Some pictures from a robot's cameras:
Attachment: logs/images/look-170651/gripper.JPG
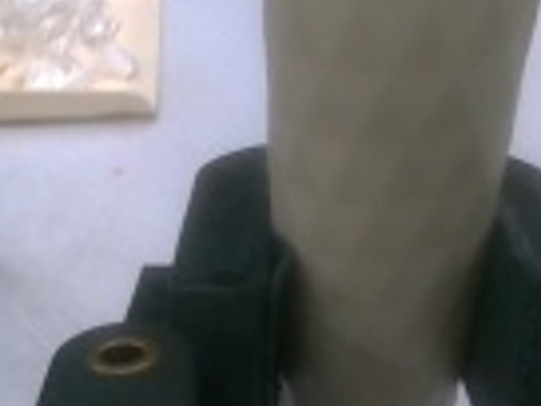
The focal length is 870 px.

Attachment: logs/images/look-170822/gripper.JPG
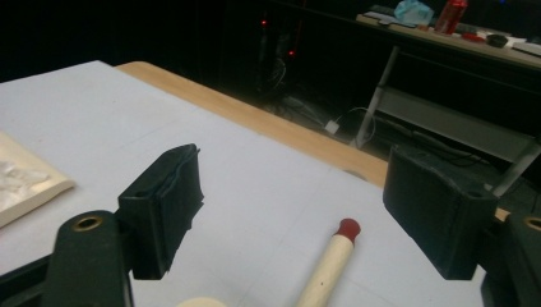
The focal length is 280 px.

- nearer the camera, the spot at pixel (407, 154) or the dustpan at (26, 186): the spot at pixel (407, 154)
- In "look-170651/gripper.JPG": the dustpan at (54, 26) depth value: 42 cm
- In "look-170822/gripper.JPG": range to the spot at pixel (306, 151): 44 cm
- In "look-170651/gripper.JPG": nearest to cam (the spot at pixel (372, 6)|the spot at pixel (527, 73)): the spot at pixel (372, 6)
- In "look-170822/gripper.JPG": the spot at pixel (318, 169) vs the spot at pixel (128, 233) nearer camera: the spot at pixel (128, 233)
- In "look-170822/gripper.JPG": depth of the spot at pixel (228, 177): 34 cm
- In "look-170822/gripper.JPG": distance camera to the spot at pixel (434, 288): 26 cm
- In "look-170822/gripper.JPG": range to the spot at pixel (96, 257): 5 cm
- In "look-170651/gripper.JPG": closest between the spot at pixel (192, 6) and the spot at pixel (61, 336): the spot at pixel (61, 336)
